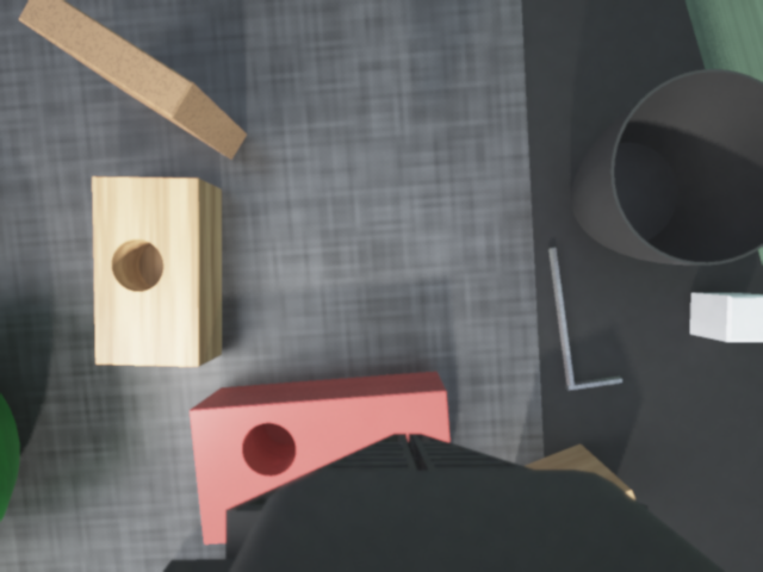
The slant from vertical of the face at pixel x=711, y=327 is 0°.
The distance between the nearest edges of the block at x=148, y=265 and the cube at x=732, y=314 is 26.1 centimetres.
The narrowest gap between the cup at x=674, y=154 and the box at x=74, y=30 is 16.8 centimetres.
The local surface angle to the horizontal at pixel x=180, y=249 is 0°.
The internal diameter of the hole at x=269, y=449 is 2.7 centimetres.
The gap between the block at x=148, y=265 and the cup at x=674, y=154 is 18.1 centimetres.
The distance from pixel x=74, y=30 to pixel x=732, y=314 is 31.7 centimetres.
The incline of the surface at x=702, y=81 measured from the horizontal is 88°.
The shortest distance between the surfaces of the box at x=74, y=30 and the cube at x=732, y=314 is 26.0 centimetres.
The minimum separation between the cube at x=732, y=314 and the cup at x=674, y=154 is 3.3 centimetres.
